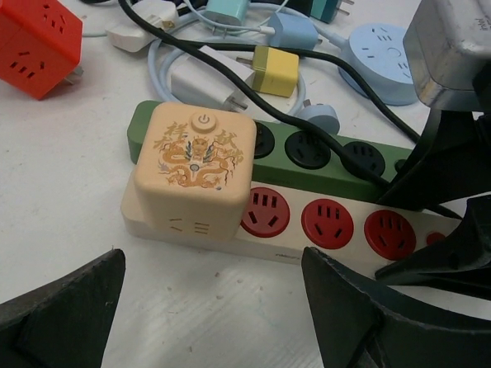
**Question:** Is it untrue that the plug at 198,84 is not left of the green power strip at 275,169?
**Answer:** yes

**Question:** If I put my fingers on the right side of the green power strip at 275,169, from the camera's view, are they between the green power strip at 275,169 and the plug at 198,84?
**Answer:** no

